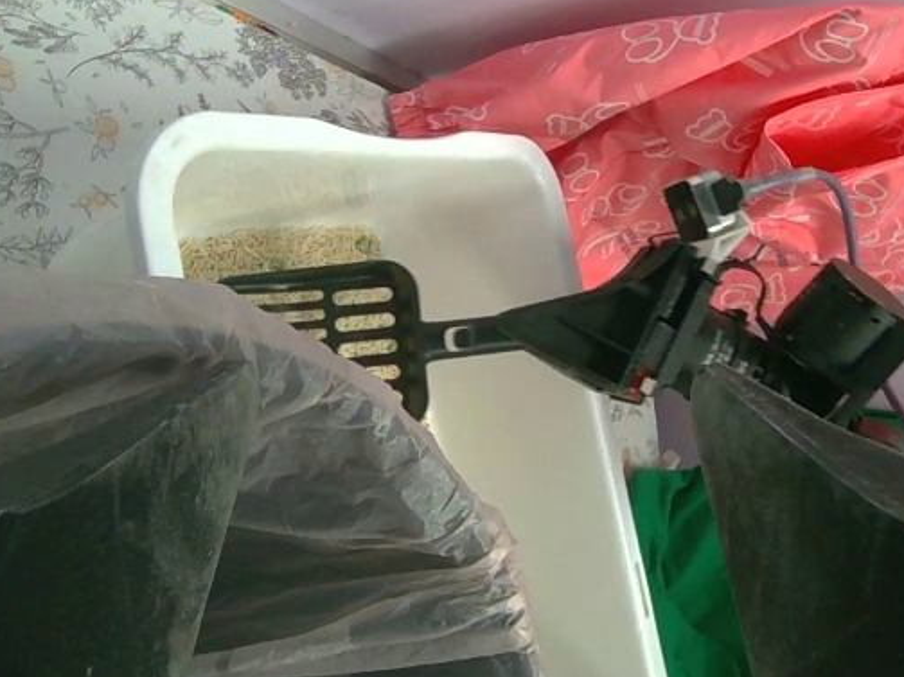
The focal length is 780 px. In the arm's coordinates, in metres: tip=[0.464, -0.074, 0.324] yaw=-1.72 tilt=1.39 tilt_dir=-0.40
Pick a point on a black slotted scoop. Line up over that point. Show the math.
Black slotted scoop: at (345, 302)
Where the gripper would land: (349, 395)
Gap right in the image ≈ 0.169 m
Gap up in the image ≈ 0.113 m
Image right, in the arm's axes = (cos(yaw), sin(yaw)) = (cos(-1.72), sin(-1.72)) = (-0.149, -0.989)
Image up, in the arm's axes = (-sin(yaw), cos(yaw)) = (0.989, -0.149)
Move = gap right × image right + gap up × image up = 0.169 × (-0.149, -0.989) + 0.113 × (0.989, -0.149) = (0.087, -0.184) m
Goal = tip + move = (0.464, -0.074) + (0.087, -0.184) = (0.551, -0.258) m
Length of the move = √(0.087² + (-0.184)²) = 0.204 m
Lined up before moving (within 0.02 m)? 0.204 ≥ 0.02, so no
